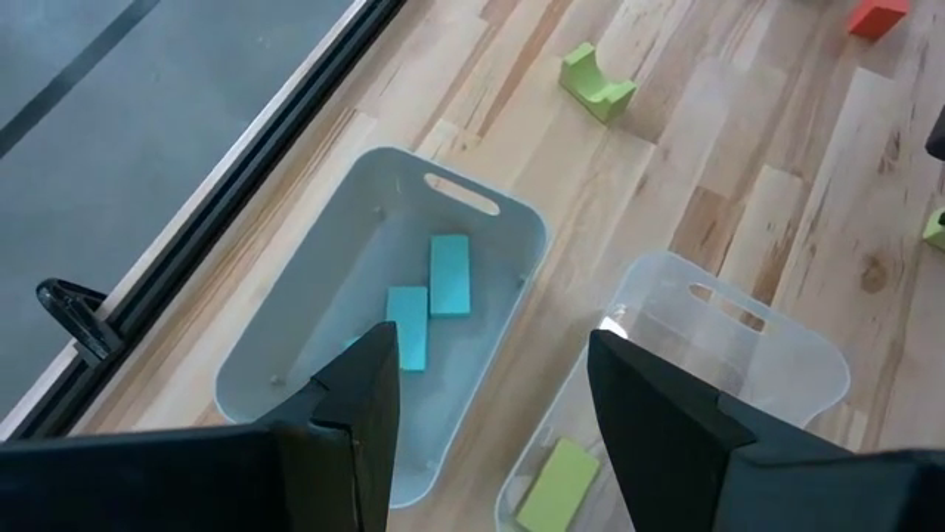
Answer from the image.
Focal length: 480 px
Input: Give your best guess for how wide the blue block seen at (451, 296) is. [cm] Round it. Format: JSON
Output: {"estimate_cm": 3}
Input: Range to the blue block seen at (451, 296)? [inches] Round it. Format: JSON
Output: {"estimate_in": 14}
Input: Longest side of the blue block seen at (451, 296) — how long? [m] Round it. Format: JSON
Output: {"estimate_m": 0.06}
